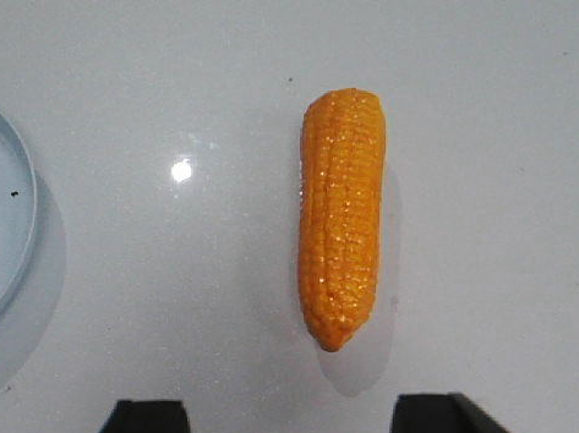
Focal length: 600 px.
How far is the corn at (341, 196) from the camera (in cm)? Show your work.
Actual size ≈ 13.1 cm
Opposite edges: (338, 349), (344, 90)
Apparent size = √((344 − 338)² + (349 − 90)²) = 259 px
Depth = focal length × actual size / apparent size = 600 × 13.1 / 259 = 30.3 cm
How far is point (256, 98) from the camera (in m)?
0.36
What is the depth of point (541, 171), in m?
0.33
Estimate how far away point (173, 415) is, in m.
0.10
